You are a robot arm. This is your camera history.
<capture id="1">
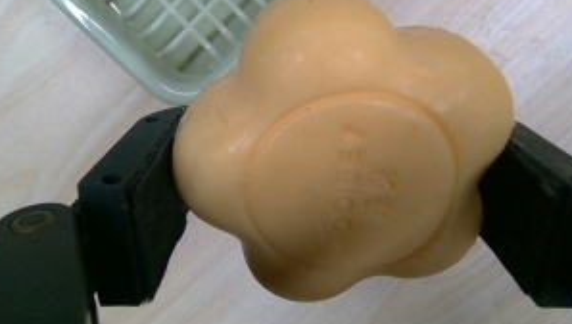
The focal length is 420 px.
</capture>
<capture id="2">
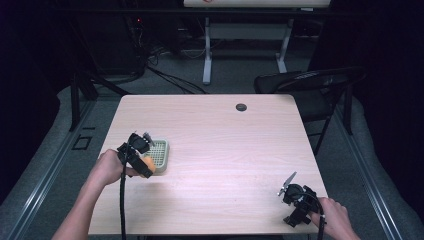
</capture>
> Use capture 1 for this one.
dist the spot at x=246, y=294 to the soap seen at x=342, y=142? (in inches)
approx. 6.1 inches
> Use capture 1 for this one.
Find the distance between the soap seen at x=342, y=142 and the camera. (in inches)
approx. 2.8 inches
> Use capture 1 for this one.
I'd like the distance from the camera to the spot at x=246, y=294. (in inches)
approx. 8.1 inches
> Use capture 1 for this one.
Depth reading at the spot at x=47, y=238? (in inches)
approx. 2.6 inches
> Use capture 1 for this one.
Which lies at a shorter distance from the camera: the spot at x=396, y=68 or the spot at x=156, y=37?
the spot at x=396, y=68
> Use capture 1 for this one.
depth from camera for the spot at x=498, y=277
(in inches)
approx. 7.9 inches
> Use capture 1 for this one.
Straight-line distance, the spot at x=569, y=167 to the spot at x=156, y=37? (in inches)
approx. 6.0 inches
